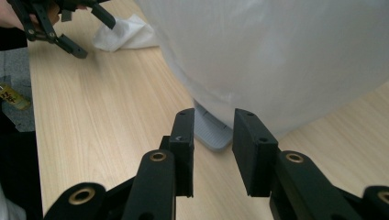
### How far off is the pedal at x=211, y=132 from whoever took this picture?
260 mm

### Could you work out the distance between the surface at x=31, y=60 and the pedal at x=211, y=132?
376 mm

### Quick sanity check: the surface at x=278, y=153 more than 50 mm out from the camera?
Yes

